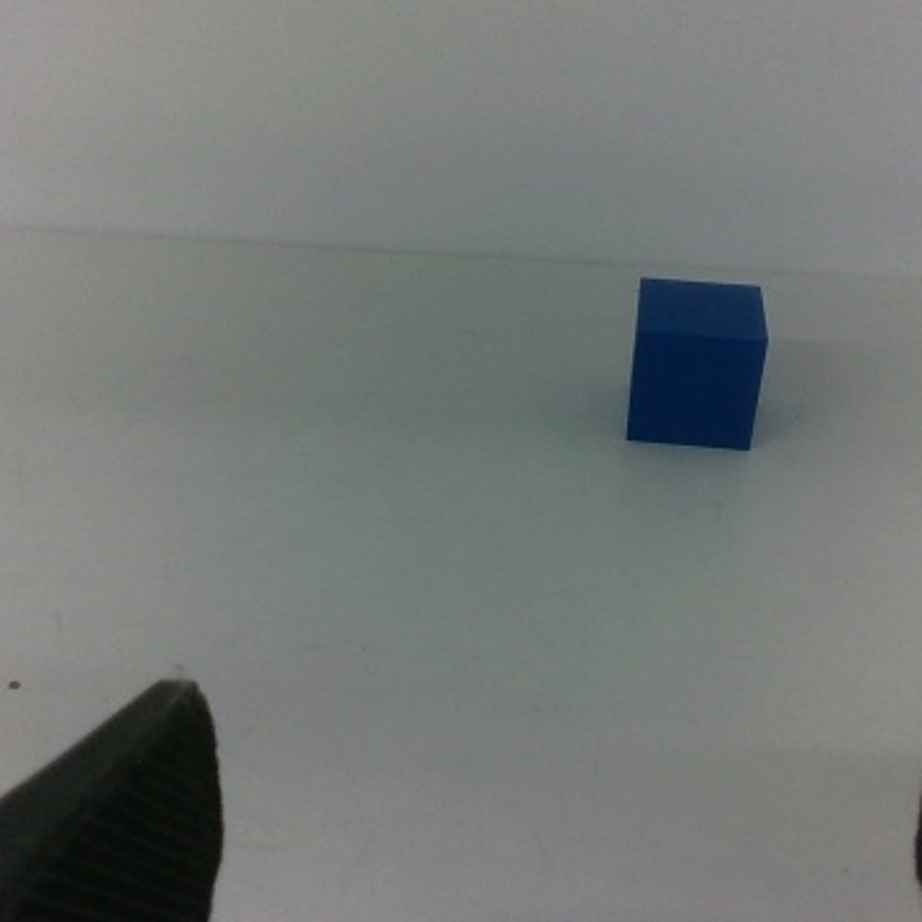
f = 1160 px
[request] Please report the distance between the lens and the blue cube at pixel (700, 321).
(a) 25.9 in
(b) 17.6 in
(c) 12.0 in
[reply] (b) 17.6 in
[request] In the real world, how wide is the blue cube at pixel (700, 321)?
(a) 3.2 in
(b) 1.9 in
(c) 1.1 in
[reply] (b) 1.9 in
